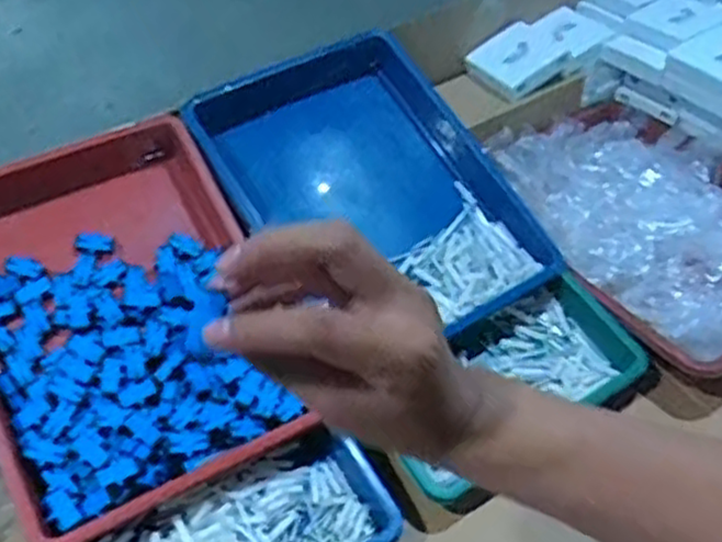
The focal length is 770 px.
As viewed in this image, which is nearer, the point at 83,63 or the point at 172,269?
the point at 172,269

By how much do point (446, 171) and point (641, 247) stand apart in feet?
0.650

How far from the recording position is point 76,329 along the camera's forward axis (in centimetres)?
62.1

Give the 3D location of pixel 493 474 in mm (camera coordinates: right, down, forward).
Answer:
(67, 103, 390)

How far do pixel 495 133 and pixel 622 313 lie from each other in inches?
9.97

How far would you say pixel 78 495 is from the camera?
1.824ft

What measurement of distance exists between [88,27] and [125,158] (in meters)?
2.040

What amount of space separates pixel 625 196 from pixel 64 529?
0.581m

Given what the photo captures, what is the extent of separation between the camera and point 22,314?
624 millimetres

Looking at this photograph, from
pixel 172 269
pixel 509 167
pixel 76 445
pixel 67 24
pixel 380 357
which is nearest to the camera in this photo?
pixel 380 357

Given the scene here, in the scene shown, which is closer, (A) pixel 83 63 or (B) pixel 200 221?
(B) pixel 200 221

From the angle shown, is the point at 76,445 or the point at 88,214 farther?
the point at 88,214

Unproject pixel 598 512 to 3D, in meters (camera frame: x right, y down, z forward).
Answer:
(0.120, 0.122, 0.390)

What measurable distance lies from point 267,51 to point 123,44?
1.620 ft

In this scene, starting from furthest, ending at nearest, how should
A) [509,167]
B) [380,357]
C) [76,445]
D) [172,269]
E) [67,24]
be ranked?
1. [67,24]
2. [509,167]
3. [172,269]
4. [76,445]
5. [380,357]

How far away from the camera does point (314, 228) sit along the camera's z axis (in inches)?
12.75

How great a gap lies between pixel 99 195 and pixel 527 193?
0.417 m

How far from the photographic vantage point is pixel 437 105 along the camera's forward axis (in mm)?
757

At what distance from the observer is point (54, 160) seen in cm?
66.2

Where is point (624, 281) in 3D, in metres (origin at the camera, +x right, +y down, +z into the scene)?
(0.246, 0.010, 0.721)

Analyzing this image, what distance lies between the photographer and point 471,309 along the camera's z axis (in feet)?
2.248

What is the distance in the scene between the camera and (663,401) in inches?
26.35

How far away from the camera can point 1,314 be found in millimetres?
618
